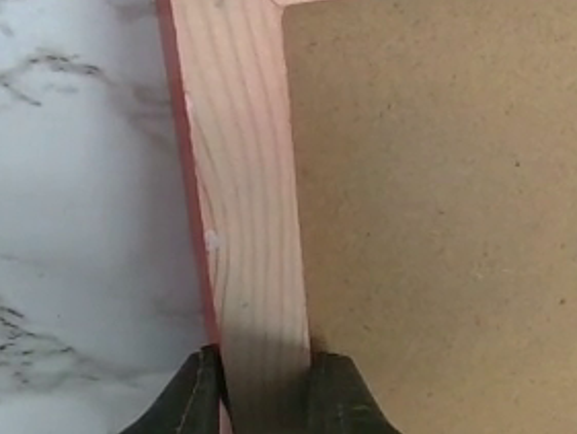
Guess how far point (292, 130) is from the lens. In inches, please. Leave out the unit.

5.2

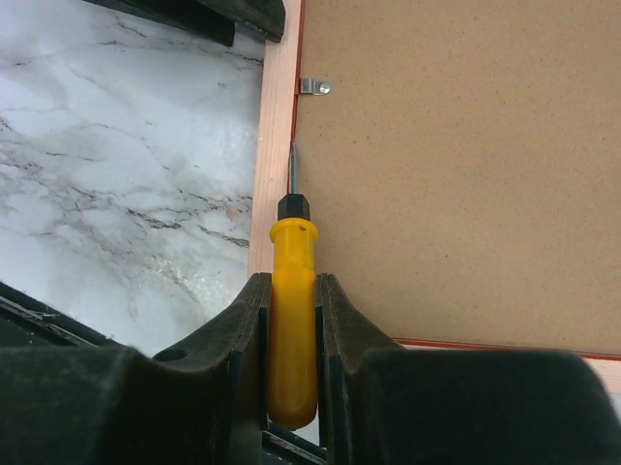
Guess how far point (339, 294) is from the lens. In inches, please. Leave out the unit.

4.6

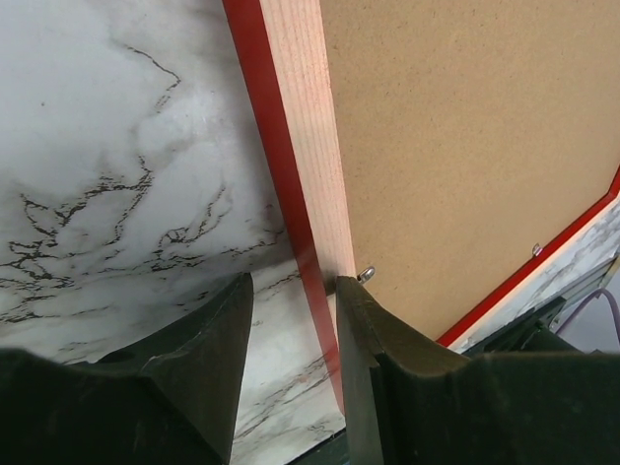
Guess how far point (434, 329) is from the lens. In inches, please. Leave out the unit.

10.9

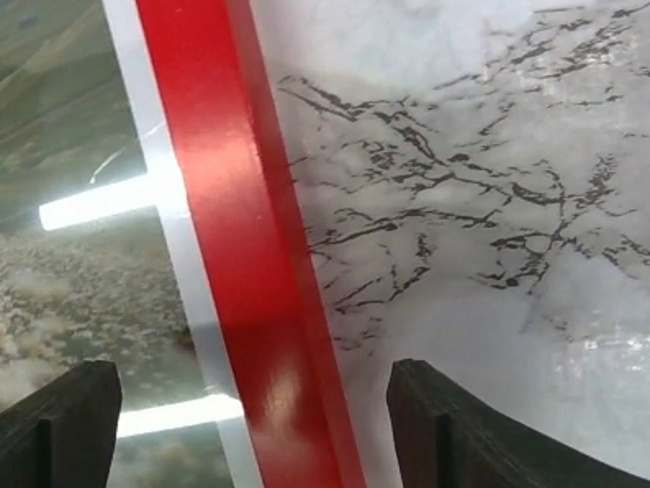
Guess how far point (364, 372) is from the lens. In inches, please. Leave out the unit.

6.6

